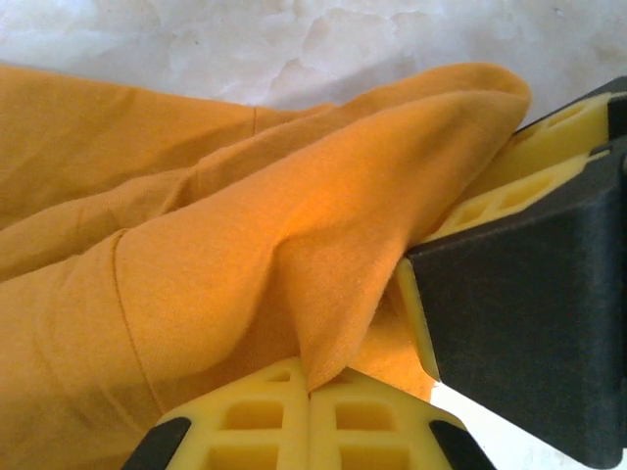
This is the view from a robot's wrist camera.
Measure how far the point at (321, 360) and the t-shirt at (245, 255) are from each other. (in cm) ~2.8 cm
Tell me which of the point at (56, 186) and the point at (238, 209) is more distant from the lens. the point at (56, 186)
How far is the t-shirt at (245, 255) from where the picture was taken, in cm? ~8.6 cm
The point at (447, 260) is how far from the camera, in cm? ~7.8 cm
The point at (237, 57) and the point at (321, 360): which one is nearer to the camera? the point at (321, 360)
